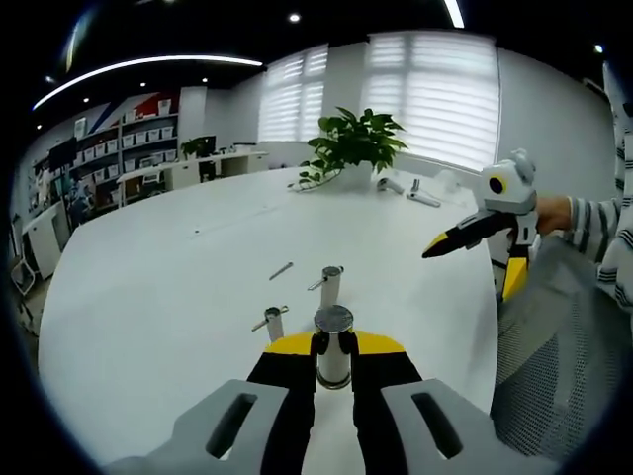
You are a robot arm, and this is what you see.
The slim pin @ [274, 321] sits 15.8 cm from the camera.
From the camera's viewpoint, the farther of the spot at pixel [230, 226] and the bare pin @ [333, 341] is the spot at pixel [230, 226].
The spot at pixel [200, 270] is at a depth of 29.2 cm.
